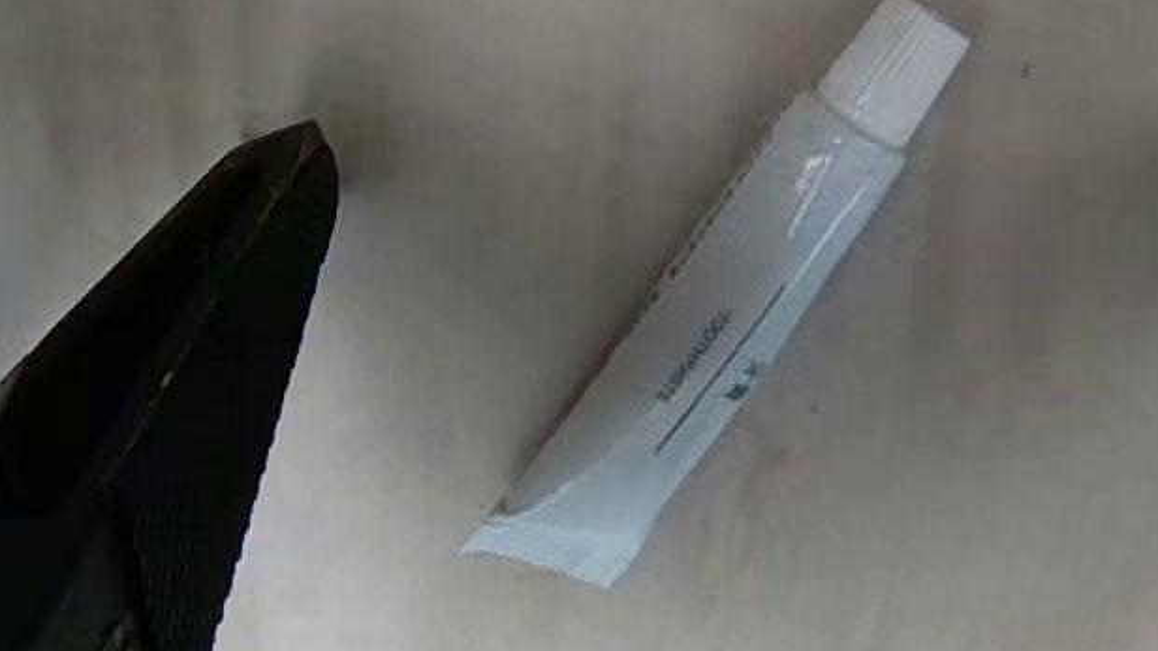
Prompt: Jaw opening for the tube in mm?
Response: 15

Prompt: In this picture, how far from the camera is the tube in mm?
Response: 129

